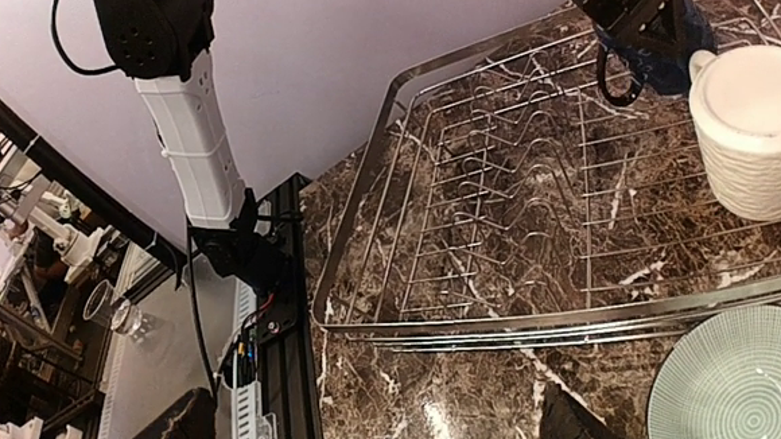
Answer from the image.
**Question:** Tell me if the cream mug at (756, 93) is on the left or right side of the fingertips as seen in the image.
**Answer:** Right

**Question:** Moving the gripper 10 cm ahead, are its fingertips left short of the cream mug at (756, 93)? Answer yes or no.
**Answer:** Yes

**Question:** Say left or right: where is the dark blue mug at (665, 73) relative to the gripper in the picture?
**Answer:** Right

